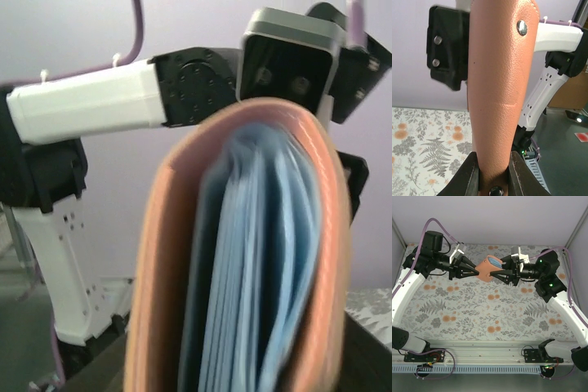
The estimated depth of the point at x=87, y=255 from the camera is 18.6 inches.
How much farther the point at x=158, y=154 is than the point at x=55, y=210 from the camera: 12.2 inches.
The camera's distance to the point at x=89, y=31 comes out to 26.4 inches.
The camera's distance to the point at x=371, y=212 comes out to 28.7 inches.
